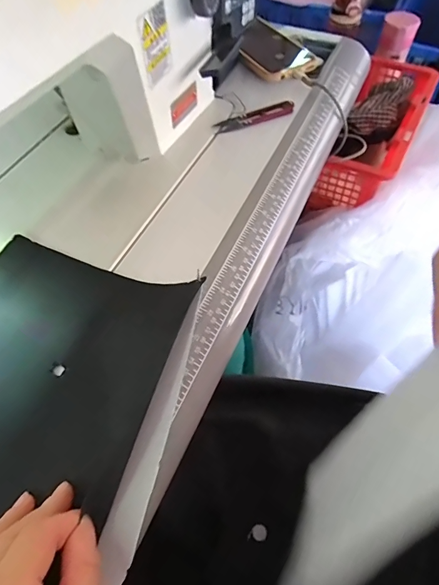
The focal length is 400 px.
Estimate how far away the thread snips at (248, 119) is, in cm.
47.1
